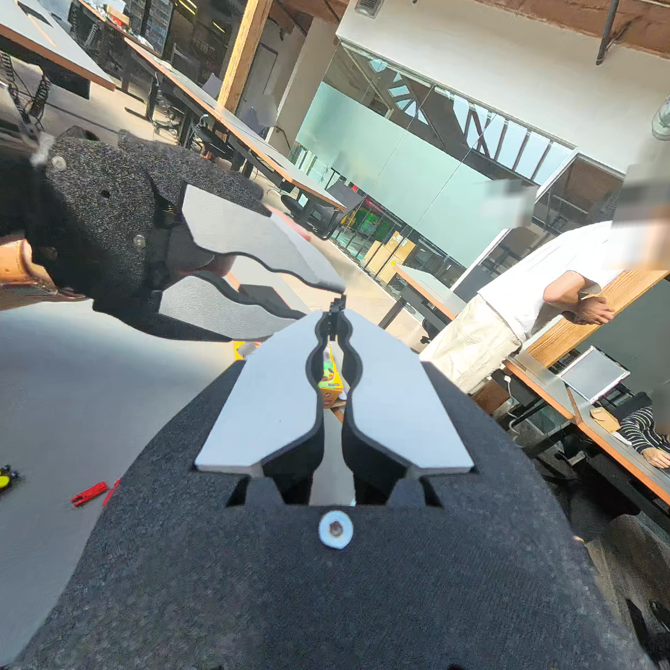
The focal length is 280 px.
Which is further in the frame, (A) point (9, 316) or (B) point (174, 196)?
(A) point (9, 316)

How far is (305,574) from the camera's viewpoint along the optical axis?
44mm

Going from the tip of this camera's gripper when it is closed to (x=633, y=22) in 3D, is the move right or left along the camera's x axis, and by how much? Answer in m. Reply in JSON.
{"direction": "right", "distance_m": 2.669}

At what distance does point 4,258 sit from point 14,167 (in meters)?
0.106

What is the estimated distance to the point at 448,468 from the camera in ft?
0.208

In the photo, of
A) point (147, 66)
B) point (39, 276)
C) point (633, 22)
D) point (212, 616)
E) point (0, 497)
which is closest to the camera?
point (212, 616)

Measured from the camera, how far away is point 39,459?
0.236m

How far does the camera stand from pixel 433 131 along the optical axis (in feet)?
11.961

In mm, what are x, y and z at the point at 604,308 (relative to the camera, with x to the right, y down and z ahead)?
(1083, -106, 1128)

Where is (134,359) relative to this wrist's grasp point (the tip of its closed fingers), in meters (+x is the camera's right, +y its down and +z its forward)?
(-0.250, 0.040, 0.207)

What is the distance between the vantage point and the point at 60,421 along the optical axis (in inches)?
10.36

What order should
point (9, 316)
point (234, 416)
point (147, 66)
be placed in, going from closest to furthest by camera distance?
point (234, 416) → point (9, 316) → point (147, 66)

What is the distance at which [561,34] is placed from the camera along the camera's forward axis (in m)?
2.828

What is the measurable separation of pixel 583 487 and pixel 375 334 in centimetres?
245.4

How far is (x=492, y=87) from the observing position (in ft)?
10.514

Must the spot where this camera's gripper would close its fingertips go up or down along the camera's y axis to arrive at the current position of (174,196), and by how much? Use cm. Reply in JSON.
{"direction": "up", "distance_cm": 5.6}

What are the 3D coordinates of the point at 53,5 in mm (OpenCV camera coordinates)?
(-3850, -4514, 3850)

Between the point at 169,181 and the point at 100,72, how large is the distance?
5.905 feet

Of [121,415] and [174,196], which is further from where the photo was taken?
[121,415]

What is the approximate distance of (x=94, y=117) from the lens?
2.940 m

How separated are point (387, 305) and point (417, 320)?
56.2 centimetres

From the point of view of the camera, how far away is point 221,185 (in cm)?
13.4

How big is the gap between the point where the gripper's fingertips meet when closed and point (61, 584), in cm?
26.8

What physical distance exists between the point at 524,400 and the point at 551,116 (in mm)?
3275

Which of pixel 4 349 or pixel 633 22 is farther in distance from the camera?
pixel 633 22

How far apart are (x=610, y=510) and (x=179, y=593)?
2.547 metres

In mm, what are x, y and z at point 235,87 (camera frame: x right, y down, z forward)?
(-1336, -3308, 3755)
